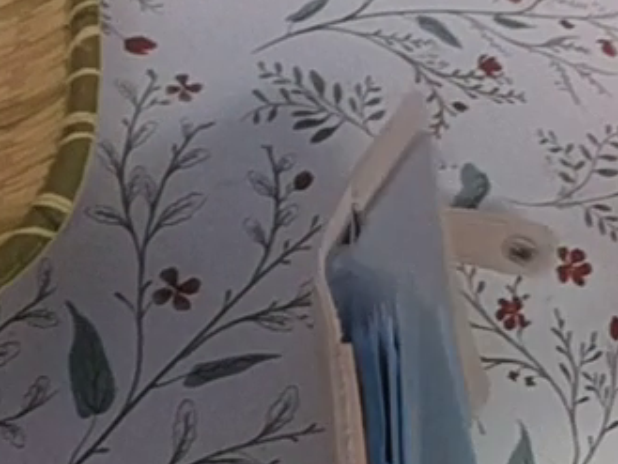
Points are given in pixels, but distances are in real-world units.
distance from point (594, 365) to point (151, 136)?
They're about 17.8 cm apart.
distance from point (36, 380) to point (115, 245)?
They're about 4.9 cm apart.
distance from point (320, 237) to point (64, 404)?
They're about 9.7 cm apart.
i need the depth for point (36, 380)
17.6 cm or so.
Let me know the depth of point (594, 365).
Depth: 21.3 cm.
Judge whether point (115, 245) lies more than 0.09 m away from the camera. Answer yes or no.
Yes.
